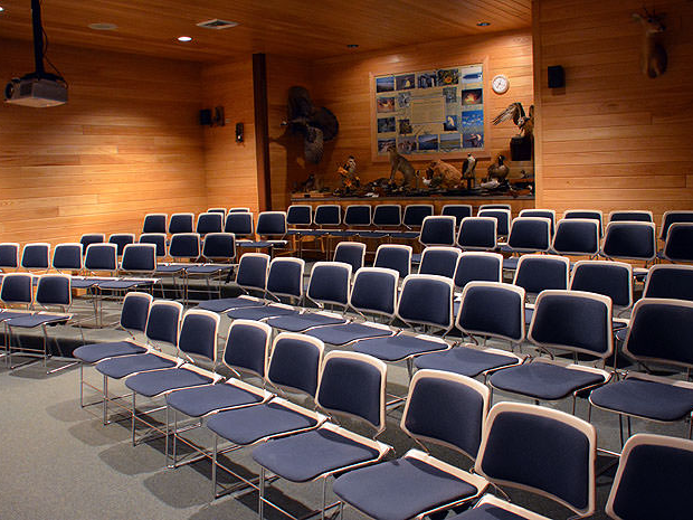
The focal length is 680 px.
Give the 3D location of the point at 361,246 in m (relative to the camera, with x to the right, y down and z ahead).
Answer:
(0.15, -0.13, 6.58)

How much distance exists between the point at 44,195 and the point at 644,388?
8497 mm

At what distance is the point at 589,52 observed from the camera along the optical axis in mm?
7844

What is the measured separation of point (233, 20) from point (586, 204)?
494 centimetres

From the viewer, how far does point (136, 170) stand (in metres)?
10.9

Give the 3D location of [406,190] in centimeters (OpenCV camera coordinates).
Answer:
(91, -105, 1029)

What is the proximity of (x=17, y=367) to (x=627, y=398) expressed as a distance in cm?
547

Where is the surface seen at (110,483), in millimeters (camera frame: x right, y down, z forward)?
(-1366, 1292, 3963)

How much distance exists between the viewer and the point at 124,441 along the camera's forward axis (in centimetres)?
460

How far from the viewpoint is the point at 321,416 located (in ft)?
12.1

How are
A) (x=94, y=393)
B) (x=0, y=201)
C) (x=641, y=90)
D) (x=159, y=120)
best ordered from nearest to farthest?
(x=94, y=393)
(x=641, y=90)
(x=0, y=201)
(x=159, y=120)

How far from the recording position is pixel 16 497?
3.85 metres

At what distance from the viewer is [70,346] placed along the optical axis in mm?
6699

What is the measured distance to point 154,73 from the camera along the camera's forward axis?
1108 cm

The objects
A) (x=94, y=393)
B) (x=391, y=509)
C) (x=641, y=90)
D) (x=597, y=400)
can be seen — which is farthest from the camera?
(x=641, y=90)

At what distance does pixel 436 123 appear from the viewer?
35.7ft

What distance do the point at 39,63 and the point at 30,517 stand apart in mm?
4962

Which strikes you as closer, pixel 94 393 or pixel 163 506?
pixel 163 506

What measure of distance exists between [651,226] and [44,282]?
586 centimetres

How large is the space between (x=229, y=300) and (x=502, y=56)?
603 cm

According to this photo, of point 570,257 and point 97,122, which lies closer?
point 570,257

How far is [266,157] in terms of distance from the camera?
443 inches

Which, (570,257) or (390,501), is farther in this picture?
(570,257)
